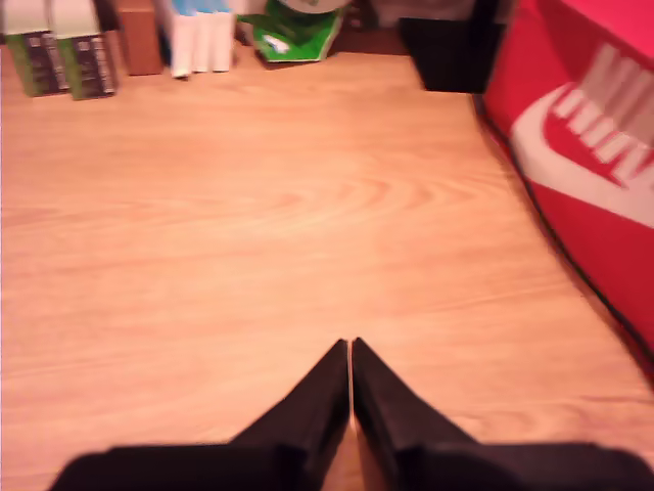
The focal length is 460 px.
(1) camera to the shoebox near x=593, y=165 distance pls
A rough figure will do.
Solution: 27 centimetres
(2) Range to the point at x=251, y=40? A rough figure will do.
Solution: 47 centimetres
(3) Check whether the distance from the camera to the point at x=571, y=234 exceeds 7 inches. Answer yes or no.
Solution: yes
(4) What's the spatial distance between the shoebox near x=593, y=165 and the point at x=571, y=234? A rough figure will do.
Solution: 4 centimetres
